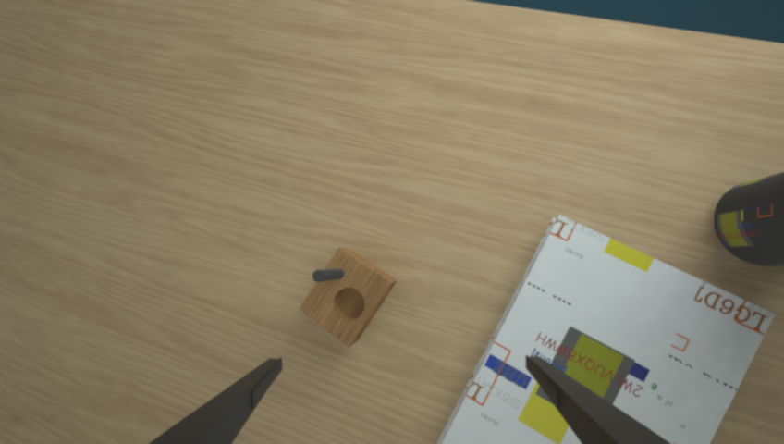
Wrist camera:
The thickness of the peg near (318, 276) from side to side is 1 centimeter.
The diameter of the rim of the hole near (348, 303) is 3 centimeters.
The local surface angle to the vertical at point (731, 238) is 0°.
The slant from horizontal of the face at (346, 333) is 0°.
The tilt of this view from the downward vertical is 12°.
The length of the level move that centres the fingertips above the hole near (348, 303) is 7 centimeters.
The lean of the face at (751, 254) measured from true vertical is 0°.
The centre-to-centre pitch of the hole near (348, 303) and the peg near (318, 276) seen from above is 3 centimeters.
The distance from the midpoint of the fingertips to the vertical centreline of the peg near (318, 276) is 8 centimeters.
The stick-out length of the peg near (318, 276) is 5 centimeters.
